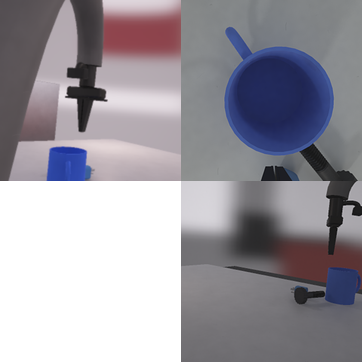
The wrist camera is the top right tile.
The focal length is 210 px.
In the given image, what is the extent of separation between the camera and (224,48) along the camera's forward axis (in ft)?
0.845

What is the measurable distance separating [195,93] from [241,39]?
120 millimetres

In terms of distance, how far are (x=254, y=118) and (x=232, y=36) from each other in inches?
4.80

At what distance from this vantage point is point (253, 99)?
0.862 ft

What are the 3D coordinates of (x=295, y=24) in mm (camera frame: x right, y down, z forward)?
(30, -83, 263)

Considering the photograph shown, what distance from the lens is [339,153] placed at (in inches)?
11.16

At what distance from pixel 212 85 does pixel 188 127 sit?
62mm

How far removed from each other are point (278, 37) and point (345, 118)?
138mm

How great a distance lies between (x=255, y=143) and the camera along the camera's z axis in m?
0.176

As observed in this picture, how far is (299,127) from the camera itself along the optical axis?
21.3 cm

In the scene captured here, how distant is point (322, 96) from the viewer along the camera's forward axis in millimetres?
191

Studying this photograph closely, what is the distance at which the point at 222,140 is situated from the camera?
0.268m

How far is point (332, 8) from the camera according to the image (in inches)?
10.45

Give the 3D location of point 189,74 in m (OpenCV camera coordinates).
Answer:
(-0.103, -0.020, 0.257)

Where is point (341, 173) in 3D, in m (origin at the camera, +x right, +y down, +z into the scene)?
(0.091, 0.107, 0.273)

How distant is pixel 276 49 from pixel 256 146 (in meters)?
0.080

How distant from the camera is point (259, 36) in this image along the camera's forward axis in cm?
26.0
